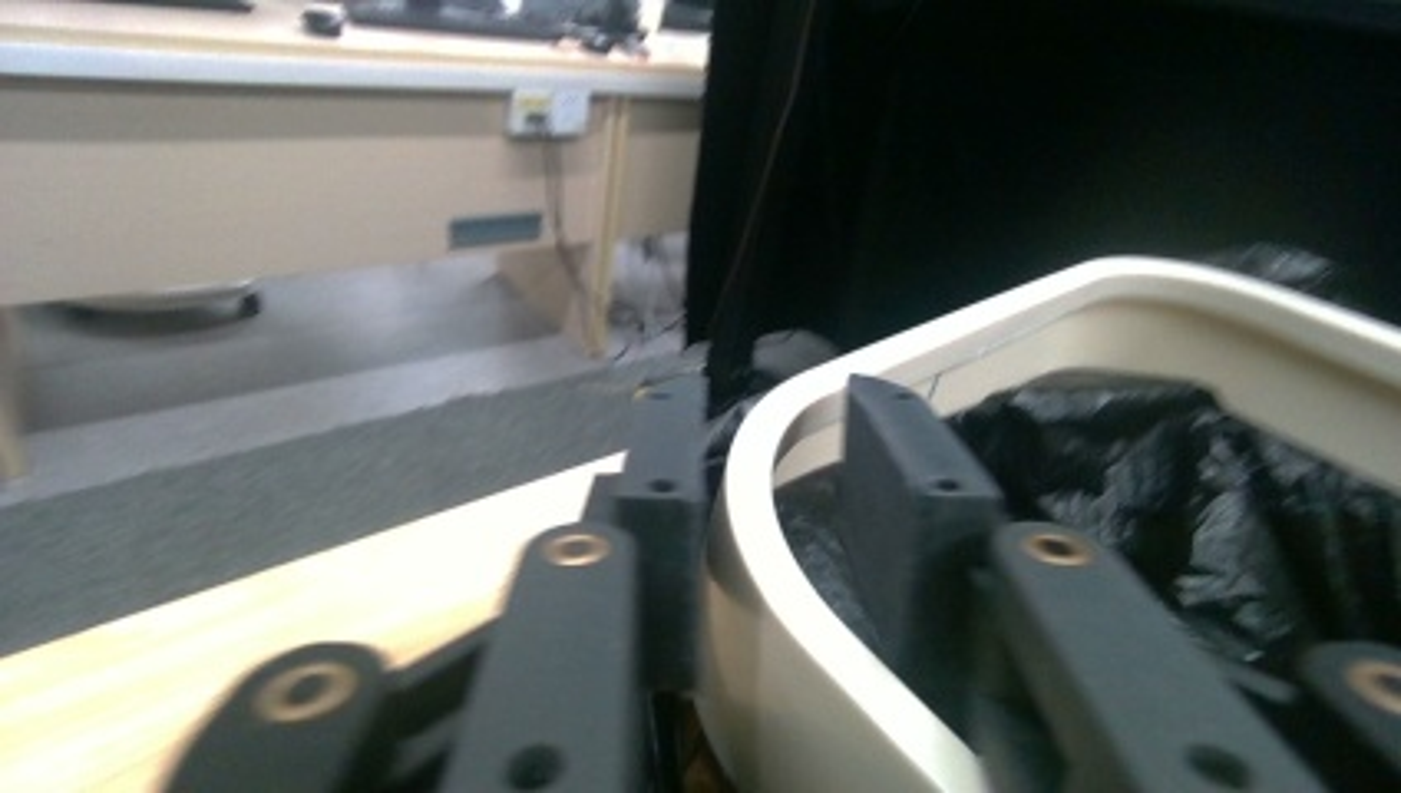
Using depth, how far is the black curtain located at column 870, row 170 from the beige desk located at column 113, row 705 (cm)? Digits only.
152.0

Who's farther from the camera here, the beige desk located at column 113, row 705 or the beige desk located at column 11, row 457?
beige desk located at column 11, row 457

